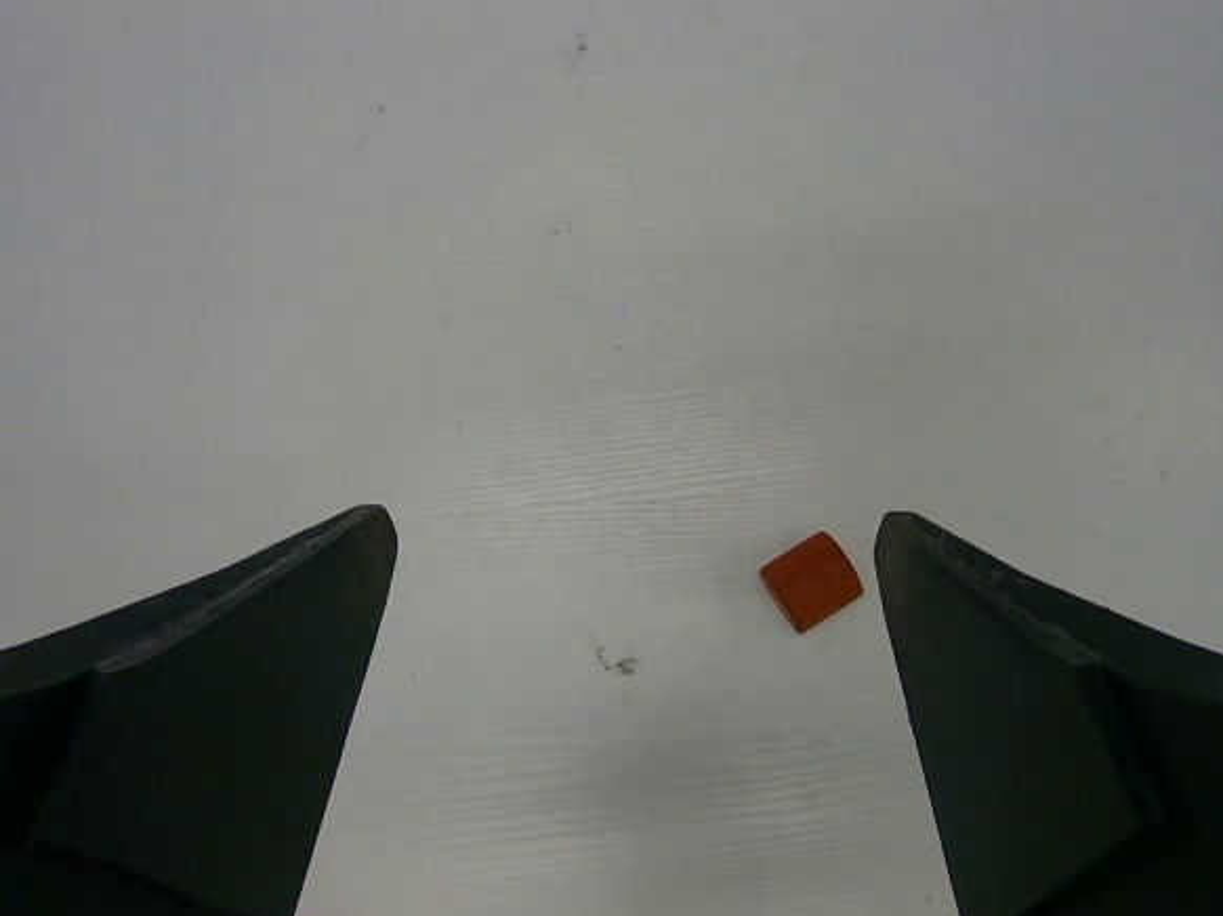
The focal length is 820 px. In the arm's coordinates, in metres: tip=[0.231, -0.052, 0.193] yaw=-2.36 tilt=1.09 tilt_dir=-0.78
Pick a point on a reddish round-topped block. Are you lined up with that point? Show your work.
Reddish round-topped block: at (814, 580)
Going straight down, the gripper lands at: (654, 570)
Gap right in the image ≈ 0.060 m
Gap up in the image ≈ -0.005 m
Image right, in the arm's axes = (cos(yaw), sin(yaw)) = (cos(-2.36), sin(-2.36)) = (-0.710, -0.704)
Image up, in the arm's axes = (-sin(yaw), cos(yaw)) = (0.704, -0.710)
Move = gap right * image right + gap up * image up = 0.060 * (-0.710, -0.704) + (-0.005) * (0.704, -0.710) = (-0.046, -0.039) m
Goal = tip + move = (0.231, -0.052) + (-0.046, -0.039) = (0.185, -0.091) m
Distance to move = sqrt((-0.046)^2 + (-0.039)^2) = 0.060 m
Lined up (within 0.02 m)? 0.060 >= 0.02, so no
